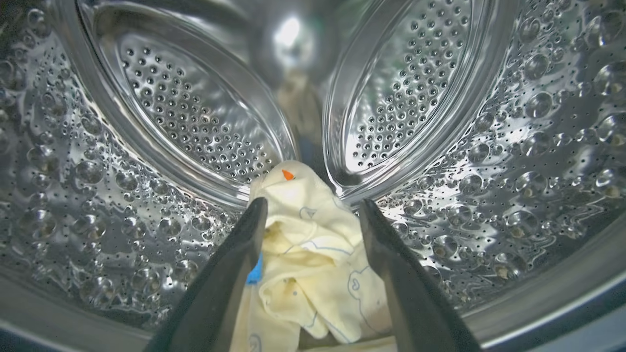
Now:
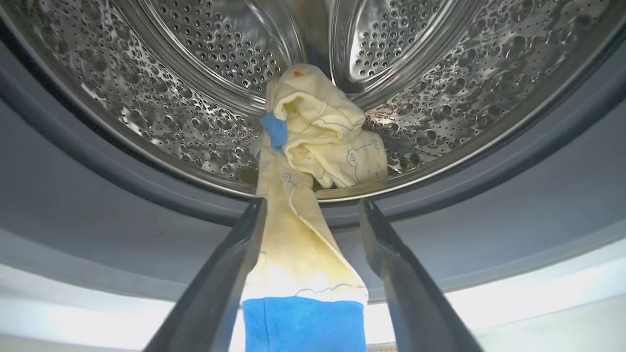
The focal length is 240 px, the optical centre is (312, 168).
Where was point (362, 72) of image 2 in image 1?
[359, 164]
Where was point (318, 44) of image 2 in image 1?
[311, 134]
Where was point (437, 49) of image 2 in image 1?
[441, 141]
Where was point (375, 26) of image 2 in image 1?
[371, 120]
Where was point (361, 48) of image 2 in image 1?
[357, 141]
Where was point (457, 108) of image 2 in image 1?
[477, 211]
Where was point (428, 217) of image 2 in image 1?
out of view
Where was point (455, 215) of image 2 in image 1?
out of view
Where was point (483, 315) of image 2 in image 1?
out of view
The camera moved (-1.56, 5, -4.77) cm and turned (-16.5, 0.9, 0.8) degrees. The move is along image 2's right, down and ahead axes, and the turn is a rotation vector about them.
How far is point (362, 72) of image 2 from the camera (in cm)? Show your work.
In image 1: (359, 164)
Lens distortion: small
Corrected for the turn = (359, 164) rotated by (16.5, -0.9, -0.8) degrees = (357, 92)
Shift in y = 92 - 72 = 20 px
Pixels from centre = 92 - 168 = -76 px
Depth = (focal length × move down - pixels from centre × move ahead) / shift = (240 × 5 - (-76) × (-4.77)) / 20 = (1200 - 362.52) / 20 = 837.48 / 20 = 41.9 cm
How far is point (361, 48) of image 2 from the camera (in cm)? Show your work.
In image 1: (357, 141)
Lens distortion: small
Corrected for the turn = (357, 141) rotated by (16.5, -0.9, -0.8) degrees = (356, 66)
Shift in y = 66 - 48 = 18 px
Pixels from centre = 66 - 168 = -102 px
Depth = (focal length × move down - pixels from centre × move ahead) / shift = (240 × 5 - (-102) × (-4.77)) / 18 = (1200 - 486.54) / 18 = 713.46 / 18 = 39.6 cm
